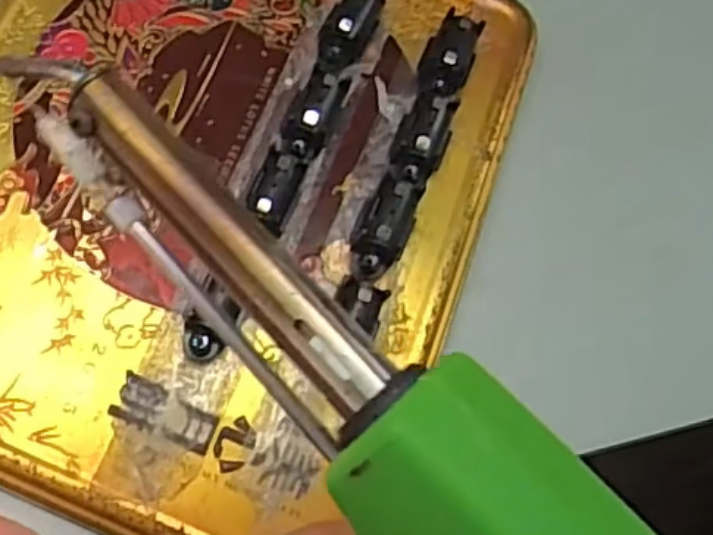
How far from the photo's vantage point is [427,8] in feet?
1.099

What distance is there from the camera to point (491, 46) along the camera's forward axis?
0.334 metres

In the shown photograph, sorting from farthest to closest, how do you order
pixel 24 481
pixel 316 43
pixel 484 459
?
pixel 316 43 > pixel 24 481 > pixel 484 459

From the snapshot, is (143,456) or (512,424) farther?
(143,456)

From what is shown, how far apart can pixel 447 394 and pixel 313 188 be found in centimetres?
16.8

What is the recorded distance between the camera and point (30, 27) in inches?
11.75

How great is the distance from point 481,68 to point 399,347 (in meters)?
0.113

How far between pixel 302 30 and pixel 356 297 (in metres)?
0.109

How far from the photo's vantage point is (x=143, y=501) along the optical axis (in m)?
0.253

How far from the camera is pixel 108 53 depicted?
0.300 m

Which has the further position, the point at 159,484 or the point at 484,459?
the point at 159,484

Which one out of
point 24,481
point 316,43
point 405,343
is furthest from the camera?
point 316,43

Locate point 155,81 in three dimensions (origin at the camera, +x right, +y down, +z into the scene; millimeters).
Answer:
(-72, -67, 300)

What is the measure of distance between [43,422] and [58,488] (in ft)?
0.067

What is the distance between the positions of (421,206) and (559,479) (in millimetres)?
178

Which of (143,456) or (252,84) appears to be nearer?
(143,456)

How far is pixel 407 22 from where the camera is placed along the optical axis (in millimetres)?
332

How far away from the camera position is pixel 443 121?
31.0 centimetres

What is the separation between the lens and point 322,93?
29.9 centimetres

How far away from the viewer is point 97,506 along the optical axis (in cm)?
25.0

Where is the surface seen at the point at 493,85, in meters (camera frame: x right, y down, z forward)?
(0.049, -0.067, 0.328)

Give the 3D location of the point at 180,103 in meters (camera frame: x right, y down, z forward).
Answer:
(-0.063, -0.059, 0.300)

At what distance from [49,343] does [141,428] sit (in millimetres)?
41
